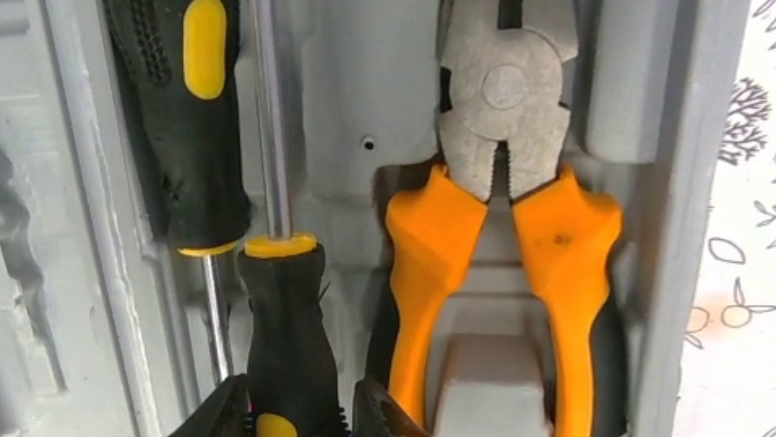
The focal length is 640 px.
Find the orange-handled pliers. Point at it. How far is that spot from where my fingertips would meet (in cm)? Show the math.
Where the fingertips would meet: pixel (301, 392), depth ~ 14.9 cm
Orange-handled pliers: pixel (510, 44), depth ~ 11.1 cm
Forward = object depth - fingertip depth = 11.1 - 14.9 = -3.8 cm
Right of the fingertips ~ 3.7 cm
Down from the fingertips ~ -6.6 cm
Total distance = sqrt(forward**2 + right**2 + down**2) = sqrt((-3.8)**2 + 3.7**2 + (-6.6)**2) = 8.5 cm
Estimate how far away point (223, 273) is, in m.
0.150
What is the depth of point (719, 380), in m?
0.152
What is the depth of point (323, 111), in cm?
12.7
